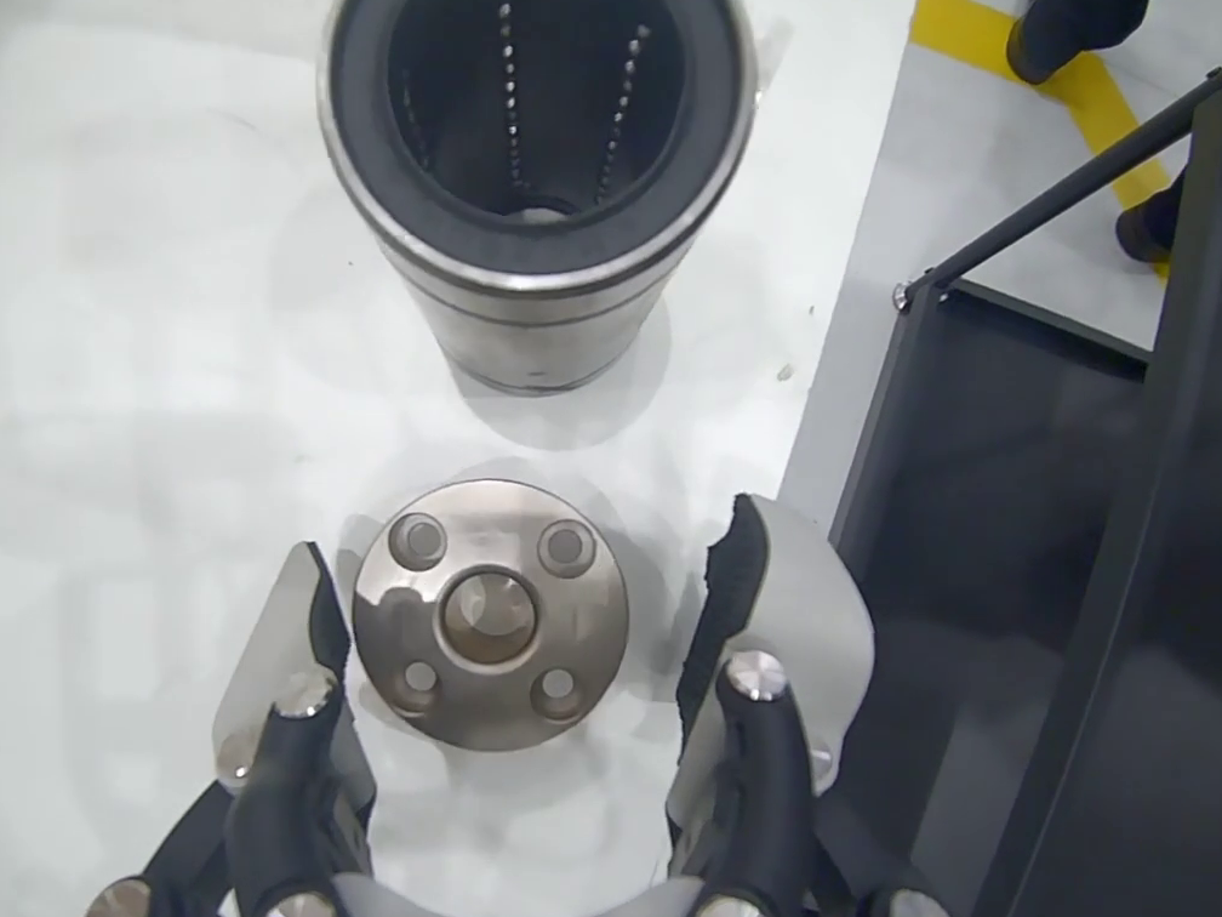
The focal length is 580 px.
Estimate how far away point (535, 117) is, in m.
0.096
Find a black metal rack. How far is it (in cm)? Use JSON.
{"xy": [1085, 536], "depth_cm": 68.8}
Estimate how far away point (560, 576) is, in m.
0.120
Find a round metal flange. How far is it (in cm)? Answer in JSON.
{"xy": [492, 638], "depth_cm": 12.2}
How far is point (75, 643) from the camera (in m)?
0.140
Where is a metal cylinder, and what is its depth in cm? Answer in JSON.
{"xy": [536, 109], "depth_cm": 9.4}
